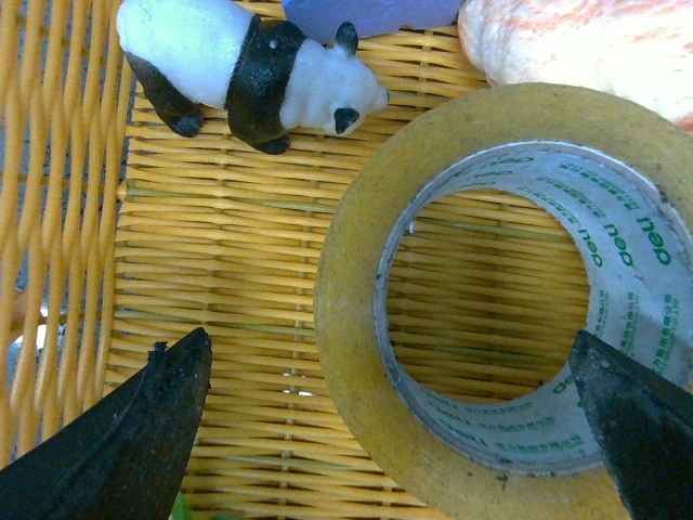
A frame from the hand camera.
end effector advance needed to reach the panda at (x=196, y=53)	4.8 centimeters
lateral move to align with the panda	5.0 centimeters to the left
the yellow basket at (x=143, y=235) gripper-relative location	8.2 centimeters to the left, 0.0 centimeters up, 5.8 centimeters forward
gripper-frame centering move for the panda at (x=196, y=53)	5.0 centimeters to the left, 5.9 centimeters up
